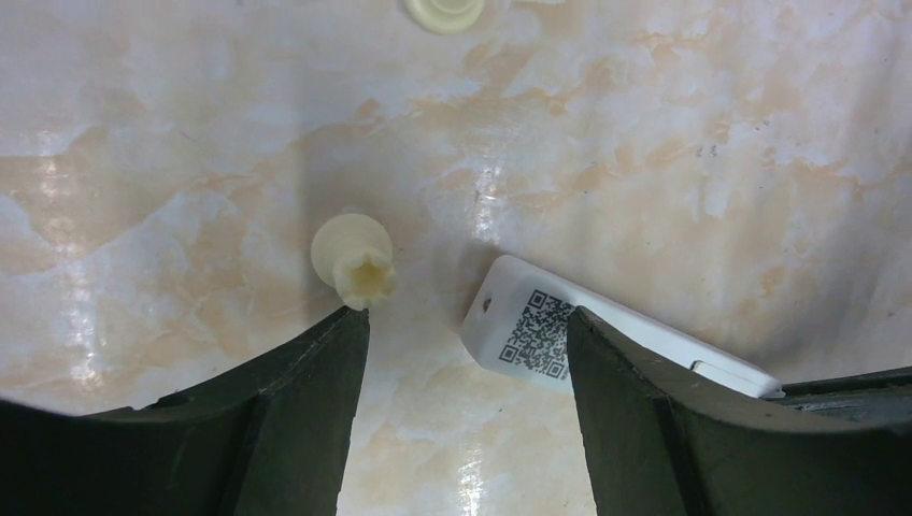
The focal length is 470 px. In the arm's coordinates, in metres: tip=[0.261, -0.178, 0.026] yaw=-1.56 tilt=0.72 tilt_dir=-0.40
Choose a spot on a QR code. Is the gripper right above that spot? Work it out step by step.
QR code: pixel (533, 349)
Going straight down, the gripper lands at: (449, 305)
Offset right in the image ≈ 0.022 m
Offset up in the image ≈ -0.011 m
Image right, in the arm's axes = (cos(yaw), sin(yaw)) = (cos(-1.56), sin(-1.56)) = (0.011, -1.000)
Image up, in the arm's axes = (-sin(yaw), cos(yaw)) = (1.000, 0.011)
Move = offset right × image right + offset up × image up = 0.022 × (0.011, -1.000) + (-0.011) × (1.000, 0.011) = (-0.011, -0.022) m
New position = tip + move = (0.261, -0.178) + (-0.011, -0.022) = (0.250, -0.200) m
Distance to move = √((-0.011)² + (-0.022)²) = 0.025 m
Lined up (within 0.02 m)? 0.025 ≥ 0.02, so no
